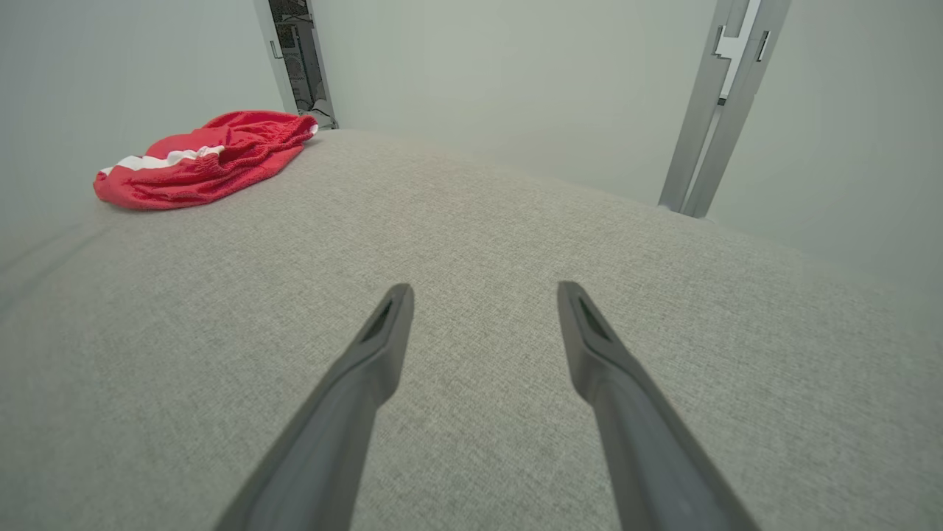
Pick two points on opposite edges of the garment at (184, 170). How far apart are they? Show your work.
True span ≈ 25.1 cm
Endpoints: (109, 202), (314, 118)
Apparent span = √((314 - 109)² + (202 - 118)²) = 222 px
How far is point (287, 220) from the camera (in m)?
0.310
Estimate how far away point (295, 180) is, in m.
0.383
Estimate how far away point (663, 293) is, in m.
0.226
